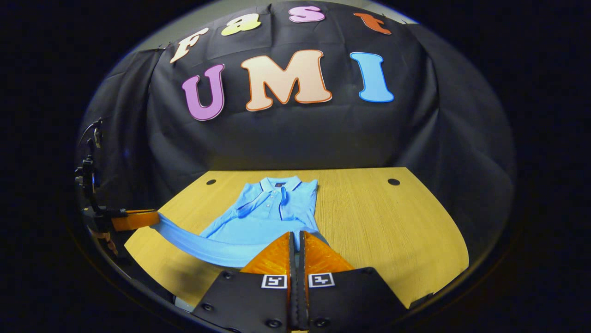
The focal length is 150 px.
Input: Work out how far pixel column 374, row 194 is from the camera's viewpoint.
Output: The depth is 46.3 centimeters.
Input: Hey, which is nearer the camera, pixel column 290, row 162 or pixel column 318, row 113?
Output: Pixel column 318, row 113 sits closer.
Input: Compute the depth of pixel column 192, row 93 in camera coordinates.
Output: It's 49.5 centimeters away.
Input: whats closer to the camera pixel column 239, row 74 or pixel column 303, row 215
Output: Pixel column 303, row 215 is closest.
